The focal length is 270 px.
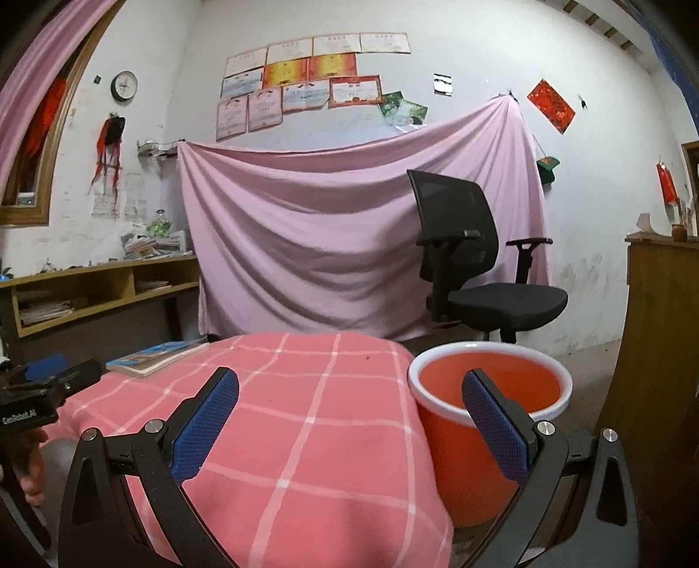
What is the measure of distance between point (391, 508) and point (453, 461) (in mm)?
202

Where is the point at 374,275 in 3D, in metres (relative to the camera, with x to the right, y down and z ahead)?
(0.122, -0.072, 1.187)

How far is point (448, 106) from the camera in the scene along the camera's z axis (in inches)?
42.61

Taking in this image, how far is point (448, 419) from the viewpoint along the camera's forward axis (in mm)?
279

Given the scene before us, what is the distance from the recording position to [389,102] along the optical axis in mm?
1108

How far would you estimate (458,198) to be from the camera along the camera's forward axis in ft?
3.311

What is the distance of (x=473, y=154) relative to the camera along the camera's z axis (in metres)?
1.090

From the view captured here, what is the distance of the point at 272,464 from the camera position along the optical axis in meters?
0.186

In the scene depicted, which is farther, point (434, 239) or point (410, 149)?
point (410, 149)

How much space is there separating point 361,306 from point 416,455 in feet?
3.263

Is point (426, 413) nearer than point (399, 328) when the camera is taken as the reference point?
Yes

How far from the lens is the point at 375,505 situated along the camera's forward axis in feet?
0.484

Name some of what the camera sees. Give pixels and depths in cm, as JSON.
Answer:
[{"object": "orange bin", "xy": [462, 458], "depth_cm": 28.5}]

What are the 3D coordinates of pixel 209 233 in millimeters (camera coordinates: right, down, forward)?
(-672, -285, 1174)

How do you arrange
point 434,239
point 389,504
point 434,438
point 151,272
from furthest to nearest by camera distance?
point 151,272, point 434,239, point 434,438, point 389,504

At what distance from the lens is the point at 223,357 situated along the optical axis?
425mm

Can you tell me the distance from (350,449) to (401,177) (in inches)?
45.06

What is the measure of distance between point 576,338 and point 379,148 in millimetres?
1594
